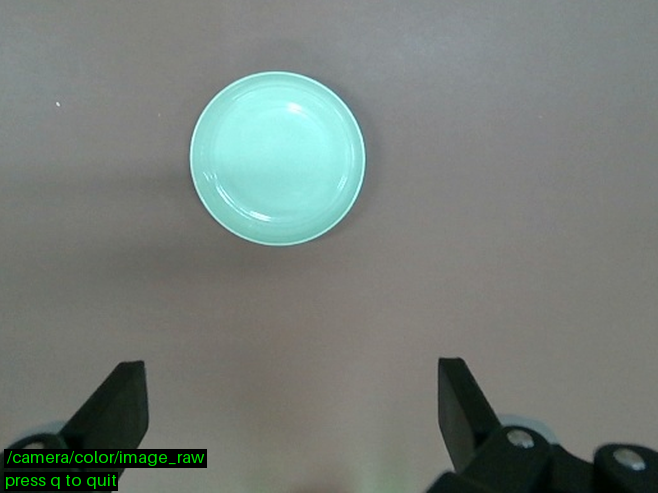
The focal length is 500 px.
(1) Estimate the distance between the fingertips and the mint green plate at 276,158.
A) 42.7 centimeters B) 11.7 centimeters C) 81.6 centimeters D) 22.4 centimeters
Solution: A)
